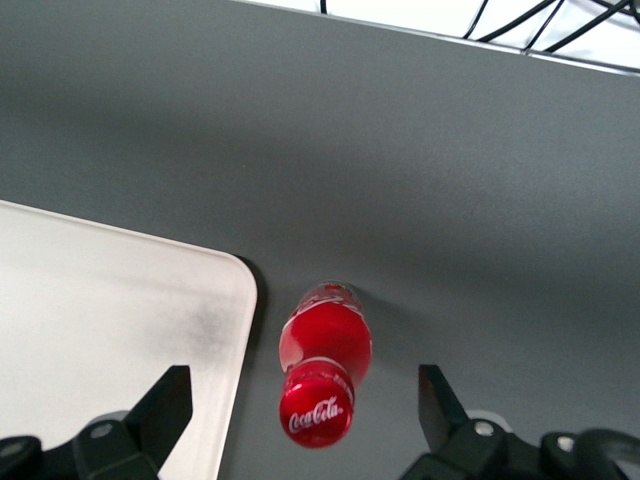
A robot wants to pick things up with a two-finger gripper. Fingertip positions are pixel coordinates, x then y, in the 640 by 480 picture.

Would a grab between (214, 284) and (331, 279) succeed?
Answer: No

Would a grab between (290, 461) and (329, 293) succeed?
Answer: Yes

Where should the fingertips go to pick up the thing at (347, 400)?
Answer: [[260, 376], [377, 382]]

